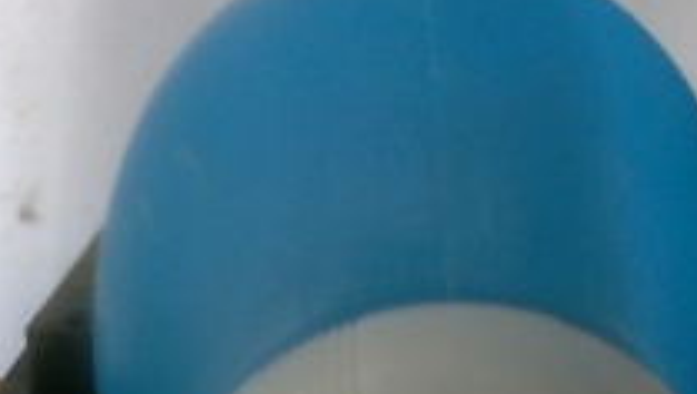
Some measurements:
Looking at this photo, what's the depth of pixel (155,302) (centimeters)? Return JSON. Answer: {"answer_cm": 8.4}
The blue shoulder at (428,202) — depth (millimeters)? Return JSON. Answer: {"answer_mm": 80}
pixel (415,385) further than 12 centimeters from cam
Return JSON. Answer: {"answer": false}
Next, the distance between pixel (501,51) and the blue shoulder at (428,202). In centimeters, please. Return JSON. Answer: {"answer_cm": 2.1}
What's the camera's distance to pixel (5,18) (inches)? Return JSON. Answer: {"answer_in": 10.2}
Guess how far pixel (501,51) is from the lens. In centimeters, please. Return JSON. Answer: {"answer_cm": 8.7}
